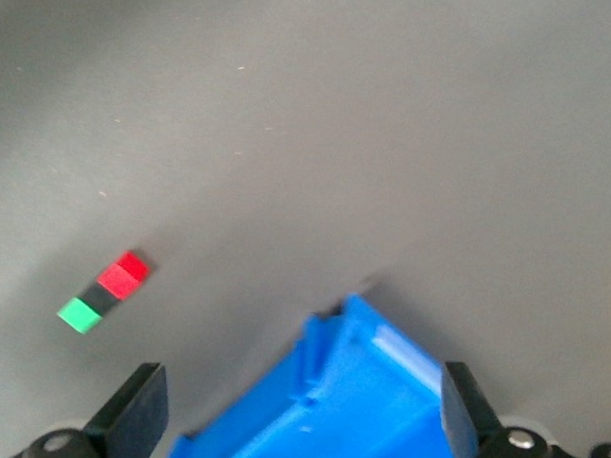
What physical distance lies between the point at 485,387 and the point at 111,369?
1.694 feet

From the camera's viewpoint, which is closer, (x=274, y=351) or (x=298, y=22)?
(x=298, y=22)

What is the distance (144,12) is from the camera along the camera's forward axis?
47.8 cm

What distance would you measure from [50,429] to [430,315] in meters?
0.552

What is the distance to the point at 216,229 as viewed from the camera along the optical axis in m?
0.569

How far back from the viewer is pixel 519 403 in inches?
26.82

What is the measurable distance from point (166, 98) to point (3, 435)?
536 mm

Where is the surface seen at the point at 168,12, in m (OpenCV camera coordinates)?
(-0.140, -0.220, 0.478)

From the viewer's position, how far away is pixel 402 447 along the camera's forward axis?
68.6cm

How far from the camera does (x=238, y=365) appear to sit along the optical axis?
64.4 cm

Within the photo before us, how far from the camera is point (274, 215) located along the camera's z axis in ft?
1.847

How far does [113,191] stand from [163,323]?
181mm

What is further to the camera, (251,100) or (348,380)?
(348,380)

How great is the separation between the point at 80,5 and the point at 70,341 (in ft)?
1.338

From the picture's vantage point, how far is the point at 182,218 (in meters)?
0.562

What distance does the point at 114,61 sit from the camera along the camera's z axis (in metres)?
0.496

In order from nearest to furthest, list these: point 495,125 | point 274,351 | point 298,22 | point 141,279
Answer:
1. point 298,22
2. point 495,125
3. point 141,279
4. point 274,351

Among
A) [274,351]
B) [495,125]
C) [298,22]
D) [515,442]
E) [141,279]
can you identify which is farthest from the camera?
[274,351]

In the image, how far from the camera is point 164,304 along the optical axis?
0.606 meters

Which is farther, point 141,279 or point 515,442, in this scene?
point 141,279

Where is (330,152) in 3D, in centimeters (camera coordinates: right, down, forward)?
(2.9, -8.8, 53.5)

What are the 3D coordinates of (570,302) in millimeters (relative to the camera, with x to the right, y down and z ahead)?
(353, 98, 616)

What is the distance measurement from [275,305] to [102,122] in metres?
0.297
